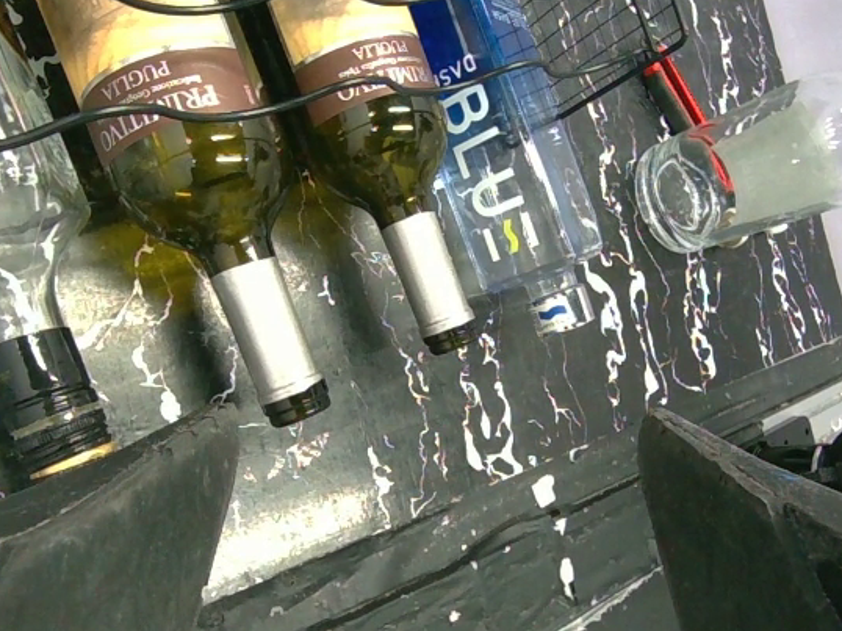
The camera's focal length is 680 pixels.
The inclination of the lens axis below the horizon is 55°.
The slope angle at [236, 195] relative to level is 26°.
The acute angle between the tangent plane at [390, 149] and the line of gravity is 61°.
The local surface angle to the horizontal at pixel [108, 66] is 55°.
